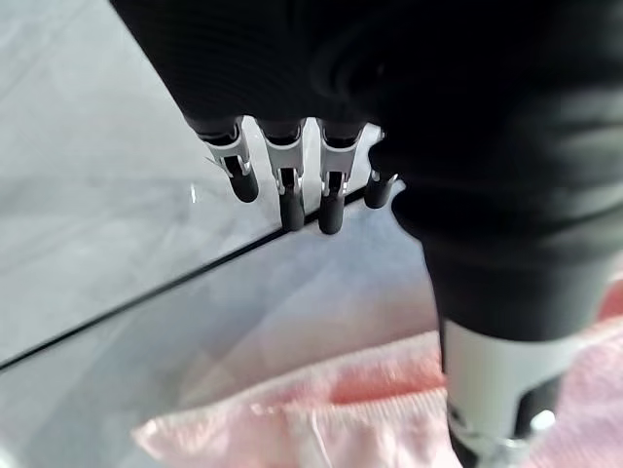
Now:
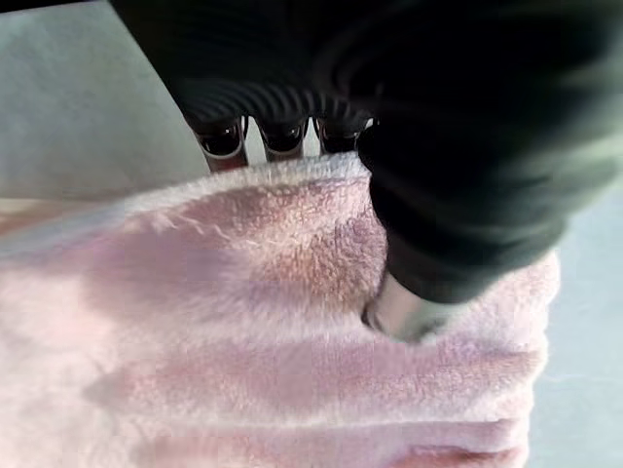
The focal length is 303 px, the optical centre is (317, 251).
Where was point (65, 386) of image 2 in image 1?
out of view
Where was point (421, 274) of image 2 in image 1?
on the gripper
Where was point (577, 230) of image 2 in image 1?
out of view
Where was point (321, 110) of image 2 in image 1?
on the gripper
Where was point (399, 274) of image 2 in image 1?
on the gripper
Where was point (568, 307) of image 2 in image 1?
out of view
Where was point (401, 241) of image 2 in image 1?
on the gripper
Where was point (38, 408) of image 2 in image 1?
out of view
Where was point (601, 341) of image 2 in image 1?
out of view
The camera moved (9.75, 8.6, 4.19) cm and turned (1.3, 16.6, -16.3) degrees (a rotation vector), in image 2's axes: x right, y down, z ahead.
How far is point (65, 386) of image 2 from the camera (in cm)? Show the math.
In image 1: out of view, so can't triangulate
Depth ~ 16.8 cm
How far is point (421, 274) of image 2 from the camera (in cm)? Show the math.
In image 1: it moves with the camera, so can't triangulate
Depth ~ 8.0 cm
